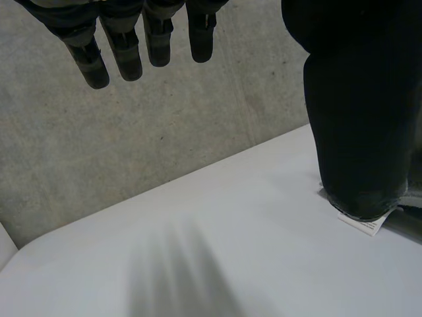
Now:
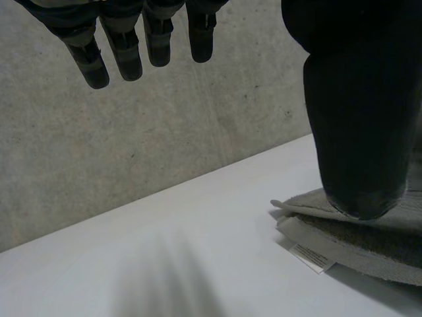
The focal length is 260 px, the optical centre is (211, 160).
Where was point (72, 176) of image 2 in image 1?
[104, 160]
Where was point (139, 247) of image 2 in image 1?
[180, 225]
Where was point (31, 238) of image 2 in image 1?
[69, 220]
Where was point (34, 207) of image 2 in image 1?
[70, 190]
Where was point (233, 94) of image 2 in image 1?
[260, 71]
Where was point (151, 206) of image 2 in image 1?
[183, 187]
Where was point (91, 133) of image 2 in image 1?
[120, 117]
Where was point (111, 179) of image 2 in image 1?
[142, 162]
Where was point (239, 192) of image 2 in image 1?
[275, 170]
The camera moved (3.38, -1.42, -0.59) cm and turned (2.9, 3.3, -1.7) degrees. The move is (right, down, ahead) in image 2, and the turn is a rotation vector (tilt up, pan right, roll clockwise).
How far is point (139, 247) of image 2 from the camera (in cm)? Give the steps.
In image 1: (180, 225)
Lens distortion: small
Corrected for the turn = (180, 225) rotated by (-2.9, -3.3, 1.7) degrees = (162, 239)
Disparity in x = 162 - 139 = 23 px
Pixels from centre = 162 - 211 = -49 px
Depth = (focal length * move right - pixels from centre * move ahead) / disparity = (260 * 3.38 - (-49) * (-0.59)) / 23 = (878.8 - 28.91) / 23 = 849.89 / 23 = 37.0 cm
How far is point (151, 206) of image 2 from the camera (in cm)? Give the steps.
In image 1: (183, 187)
Lens distortion: small
Corrected for the turn = (183, 187) rotated by (-2.9, -3.3, 1.7) degrees = (167, 200)
Disparity in x = 167 - 151 = 16 px
Pixels from centre = 167 - 211 = -44 px
Depth = (focal length * move right - pixels from centre * move ahead) / disparity = (260 * 3.38 - (-44) * (-0.59)) / 16 = (878.8 - 25.96) / 16 = 852.84 / 16 = 53.3 cm
